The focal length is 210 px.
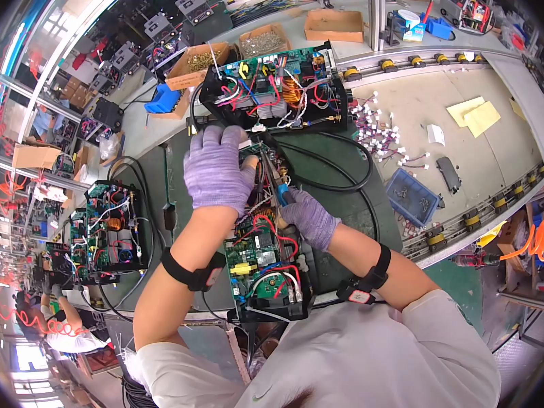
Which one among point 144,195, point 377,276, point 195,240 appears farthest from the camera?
point 144,195

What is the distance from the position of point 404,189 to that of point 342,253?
0.34 m

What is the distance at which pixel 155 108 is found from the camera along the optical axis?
25.12 inches

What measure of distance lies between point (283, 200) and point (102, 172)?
115.3 centimetres

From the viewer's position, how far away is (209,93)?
1.328ft

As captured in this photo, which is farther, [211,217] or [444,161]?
[444,161]

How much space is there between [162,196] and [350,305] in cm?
63.6

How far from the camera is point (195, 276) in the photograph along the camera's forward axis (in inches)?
10.30

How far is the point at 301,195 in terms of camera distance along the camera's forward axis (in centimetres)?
32.8

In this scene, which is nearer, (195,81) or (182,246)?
(182,246)

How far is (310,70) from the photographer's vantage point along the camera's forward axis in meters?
0.39

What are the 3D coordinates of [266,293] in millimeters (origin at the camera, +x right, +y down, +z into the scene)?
(-8, 148, 322)

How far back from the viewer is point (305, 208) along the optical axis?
0.954 feet

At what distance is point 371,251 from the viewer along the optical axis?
0.29 meters

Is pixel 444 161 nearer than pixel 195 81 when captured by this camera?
Yes

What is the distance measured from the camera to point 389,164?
1.723 feet

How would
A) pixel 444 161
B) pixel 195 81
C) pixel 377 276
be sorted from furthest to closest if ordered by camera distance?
pixel 195 81
pixel 444 161
pixel 377 276

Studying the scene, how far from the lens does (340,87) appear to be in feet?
1.08

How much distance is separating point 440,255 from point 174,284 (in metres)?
0.55

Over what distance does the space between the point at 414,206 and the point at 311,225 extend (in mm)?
384

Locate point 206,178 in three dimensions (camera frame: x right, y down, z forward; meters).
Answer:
(-0.081, -0.032, 0.248)

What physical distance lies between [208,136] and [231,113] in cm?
26.0

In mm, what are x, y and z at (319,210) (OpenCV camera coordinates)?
(68, 10, 297)
